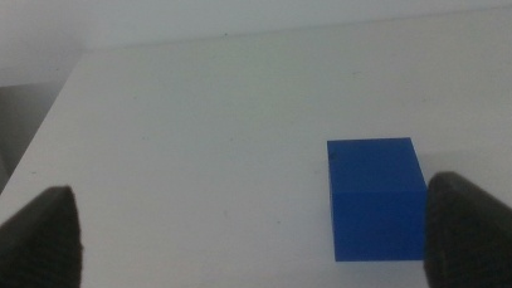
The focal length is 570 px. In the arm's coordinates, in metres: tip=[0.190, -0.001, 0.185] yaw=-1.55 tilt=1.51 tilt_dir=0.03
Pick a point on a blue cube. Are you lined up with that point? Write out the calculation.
Blue cube: at (375, 195)
Where the gripper would land if lowered straight down: below the picture
Offset right in the picture ≈ 0.054 m
Offset up in the picture ≈ 0.152 m
Picture right, in the arm's axes = (cos(yaw), sin(yaw)) = (cos(-1.55), sin(-1.55)) = (0.021, -1.000)
Picture up, in the arm's axes = (-sin(yaw), cos(yaw)) = (1.000, 0.021)
Move = offset right · picture right + offset up · picture up = 0.054 · (0.021, -1.000) + 0.152 · (1.000, 0.021) = (0.153, -0.051) m
Goal = tip + move = (0.190, -0.001) + (0.153, -0.051) = (0.343, -0.052) m
Distance to move = √(0.153² + (-0.051)²) = 0.161 m
Lined up (within 0.02 m)? 0.161 ≥ 0.02, so no
